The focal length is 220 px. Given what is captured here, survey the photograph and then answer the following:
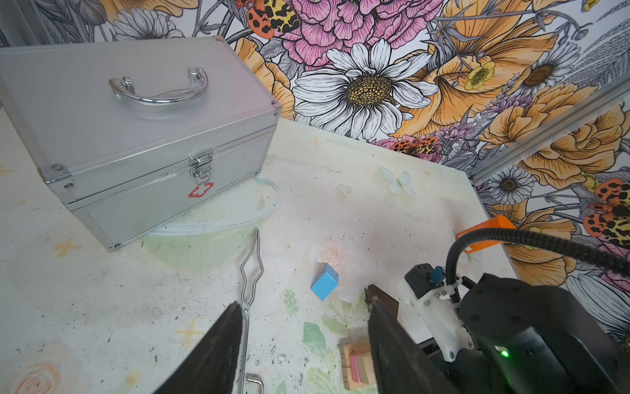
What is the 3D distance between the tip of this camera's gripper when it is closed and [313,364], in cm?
29.1

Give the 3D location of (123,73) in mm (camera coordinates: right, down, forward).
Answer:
(-201, -119, 242)

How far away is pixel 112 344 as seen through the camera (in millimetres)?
253

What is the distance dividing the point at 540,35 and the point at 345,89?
0.393 meters

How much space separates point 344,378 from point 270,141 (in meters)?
0.354

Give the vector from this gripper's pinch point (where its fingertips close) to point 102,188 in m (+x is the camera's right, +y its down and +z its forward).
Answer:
(-0.191, -0.052, 0.113)

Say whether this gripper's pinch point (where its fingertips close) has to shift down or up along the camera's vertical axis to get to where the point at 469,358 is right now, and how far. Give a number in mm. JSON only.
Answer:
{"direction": "down", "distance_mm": 108}

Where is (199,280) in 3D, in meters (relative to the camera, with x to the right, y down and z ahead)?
(-0.153, 0.122, 0.315)

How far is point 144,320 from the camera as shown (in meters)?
0.273

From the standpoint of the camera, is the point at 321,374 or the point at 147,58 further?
the point at 321,374

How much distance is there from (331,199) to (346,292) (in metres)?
0.178

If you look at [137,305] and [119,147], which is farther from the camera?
[137,305]

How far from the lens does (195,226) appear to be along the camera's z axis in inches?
13.75

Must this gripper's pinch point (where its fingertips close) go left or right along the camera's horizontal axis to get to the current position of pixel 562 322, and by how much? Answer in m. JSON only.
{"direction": "right", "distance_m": 0.161}

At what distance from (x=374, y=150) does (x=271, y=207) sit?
1.191 ft

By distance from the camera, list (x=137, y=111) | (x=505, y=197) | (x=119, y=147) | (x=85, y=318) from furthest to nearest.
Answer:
(x=505, y=197) → (x=85, y=318) → (x=137, y=111) → (x=119, y=147)

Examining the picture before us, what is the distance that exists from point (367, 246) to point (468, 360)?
9.61 inches

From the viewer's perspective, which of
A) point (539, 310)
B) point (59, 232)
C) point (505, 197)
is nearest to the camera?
point (539, 310)

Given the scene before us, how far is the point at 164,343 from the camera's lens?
0.270 m

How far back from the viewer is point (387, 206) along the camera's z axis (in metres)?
0.539

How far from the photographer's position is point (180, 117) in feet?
0.803

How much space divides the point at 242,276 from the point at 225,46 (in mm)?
328

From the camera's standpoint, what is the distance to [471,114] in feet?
1.958

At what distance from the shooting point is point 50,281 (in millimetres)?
258

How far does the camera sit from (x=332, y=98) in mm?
536

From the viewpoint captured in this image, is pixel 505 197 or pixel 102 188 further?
pixel 505 197

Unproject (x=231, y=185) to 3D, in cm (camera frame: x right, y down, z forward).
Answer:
(-13.4, -0.7, 39.4)
